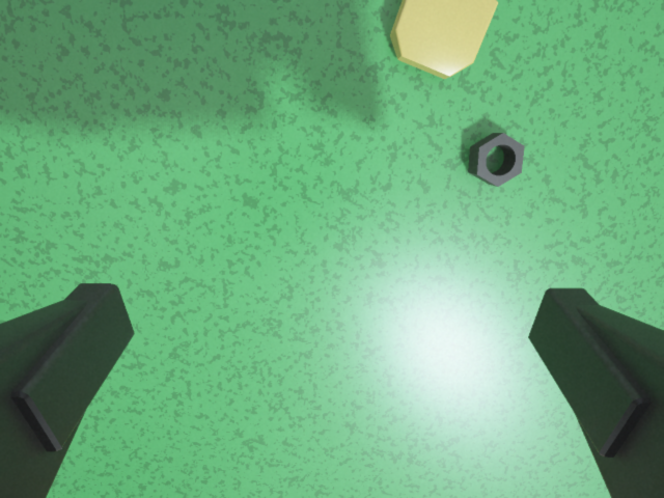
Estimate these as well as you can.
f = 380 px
Prompt: Find the distance between the nut seen at (x=507, y=165) and the camera. [centimeters] Digits only.
Response: 13.7

Prompt: Depth estimate for the plug seen at (x=441, y=33), please. [centimeters] Digits only.
Response: 11.9

Prompt: Which of the point at (x=531, y=355) and the point at (x=314, y=75) is at the front, depth-wise?
Response: point at (x=314, y=75)

Prompt: Check whether the point at (x=482, y=224) lies at a greater depth than the point at (x=319, y=469).
Response: no

